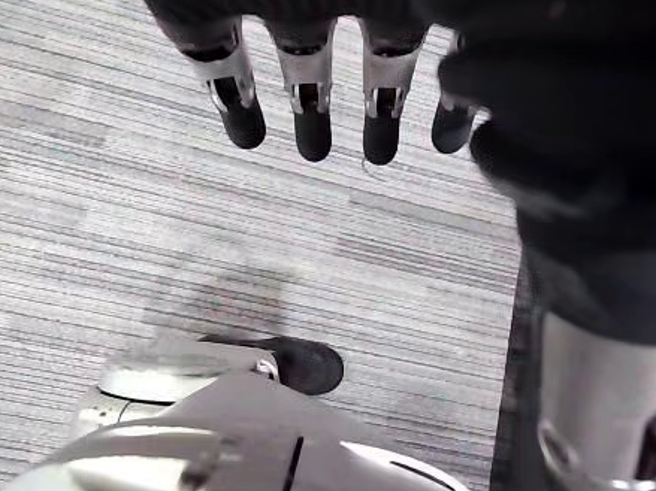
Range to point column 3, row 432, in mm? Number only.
530
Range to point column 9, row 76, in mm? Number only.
606
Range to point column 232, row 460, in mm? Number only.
128
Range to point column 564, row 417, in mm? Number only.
82
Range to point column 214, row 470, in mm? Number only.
123
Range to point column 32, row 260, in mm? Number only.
567
